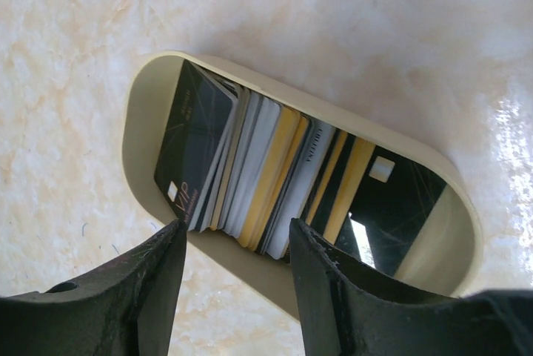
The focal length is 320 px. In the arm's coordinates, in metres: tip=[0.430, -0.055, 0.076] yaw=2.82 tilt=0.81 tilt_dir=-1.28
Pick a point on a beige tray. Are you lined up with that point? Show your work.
Beige tray: pixel (440, 262)
Where the gripper would land if lowered vertically: (265, 208)
Offset right in the picture ≈ 0.084 m
Offset up in the picture ≈ -0.014 m
Picture right, in the arm's axes = (cos(yaw), sin(yaw)) = (cos(2.82), sin(2.82)) = (-0.949, 0.316)
Picture up, in the arm's axes = (-sin(yaw), cos(yaw)) = (-0.316, -0.949)
Move = offset right * picture right + offset up * picture up = 0.084 * (-0.949, 0.316) + (-0.014) * (-0.316, -0.949) = (-0.075, 0.040) m
Goal = tip + move = (0.430, -0.055) + (-0.075, 0.040) = (0.355, -0.015) m
Distance to move = sqrt((-0.075)^2 + 0.040^2) = 0.085 m
Lined up (within 0.02 m)? 0.085 >= 0.02, so no
